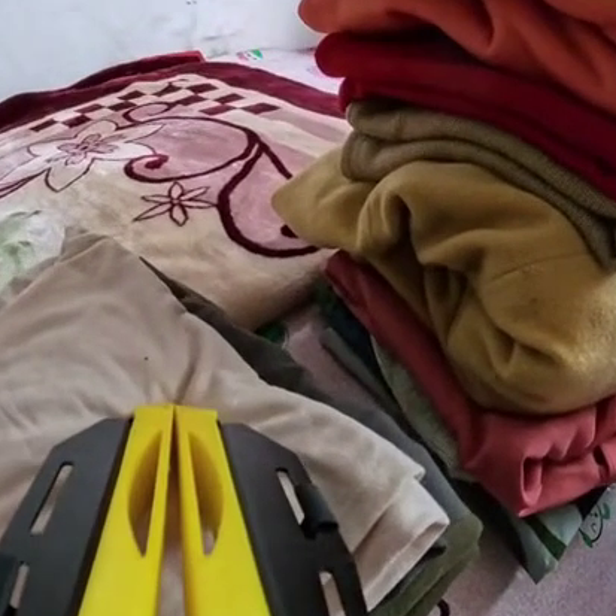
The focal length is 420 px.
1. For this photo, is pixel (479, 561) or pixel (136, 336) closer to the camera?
pixel (136, 336)
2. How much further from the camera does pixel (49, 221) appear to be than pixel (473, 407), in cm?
roughly 22.2 cm
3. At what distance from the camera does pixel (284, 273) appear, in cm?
roughly 47.3 cm
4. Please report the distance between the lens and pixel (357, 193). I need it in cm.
roughly 35.3 cm
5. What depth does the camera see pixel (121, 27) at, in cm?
roughly 115.8 cm
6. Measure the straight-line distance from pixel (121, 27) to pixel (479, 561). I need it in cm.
roughly 158.9 cm
